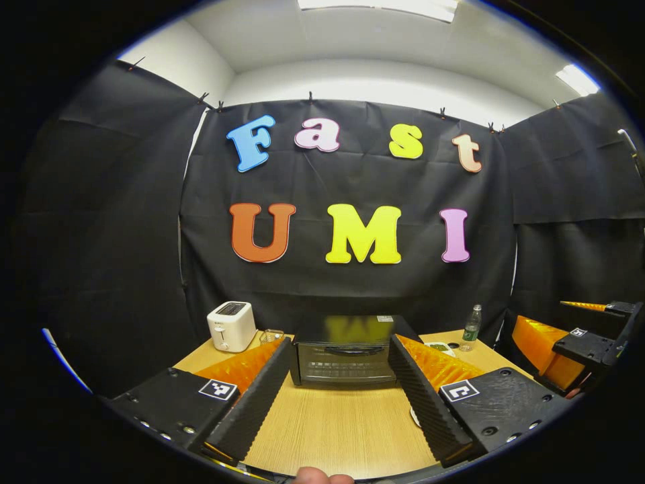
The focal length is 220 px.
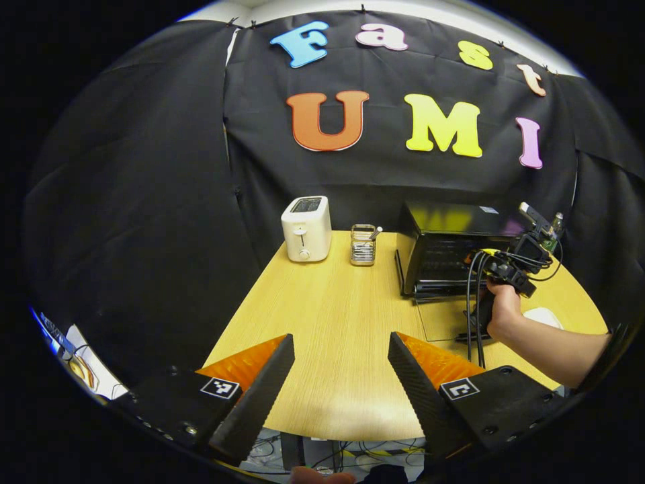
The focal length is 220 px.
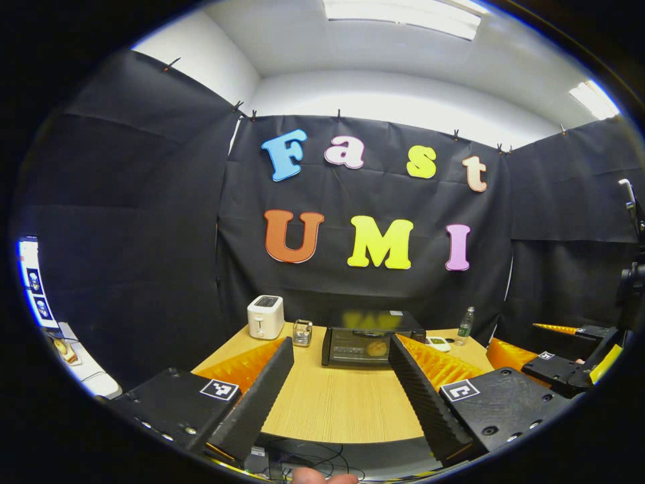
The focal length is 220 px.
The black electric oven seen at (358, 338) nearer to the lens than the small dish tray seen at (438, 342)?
yes
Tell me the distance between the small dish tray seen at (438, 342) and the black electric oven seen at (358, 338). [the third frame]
0.409 meters
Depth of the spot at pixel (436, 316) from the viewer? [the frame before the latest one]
0.370 meters
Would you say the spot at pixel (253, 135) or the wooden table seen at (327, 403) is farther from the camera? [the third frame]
the spot at pixel (253, 135)
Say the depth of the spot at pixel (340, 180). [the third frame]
1.067 meters
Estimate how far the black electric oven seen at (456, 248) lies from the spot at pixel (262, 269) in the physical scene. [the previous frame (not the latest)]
0.849 meters
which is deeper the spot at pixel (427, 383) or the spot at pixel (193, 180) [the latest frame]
the spot at pixel (193, 180)
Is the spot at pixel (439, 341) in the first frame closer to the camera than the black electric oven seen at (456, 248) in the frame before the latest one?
no
